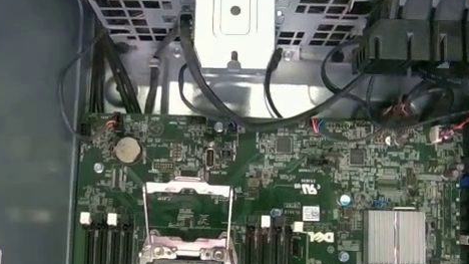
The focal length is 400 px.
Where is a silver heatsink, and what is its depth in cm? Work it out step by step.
Pixel: (393, 238)
Edges: (366, 238), (425, 238)
Size in pixels = 425 - 366 = 59 px
Real size ≈ 4.4 cm
Depth = focal length × real size / size in pixels = 400 × 4.4 / 59 = 29.8 cm
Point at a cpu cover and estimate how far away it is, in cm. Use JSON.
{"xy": [187, 204], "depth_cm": 31.3}
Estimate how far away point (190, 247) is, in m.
0.30
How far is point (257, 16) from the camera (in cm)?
23.9
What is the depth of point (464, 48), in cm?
24.4
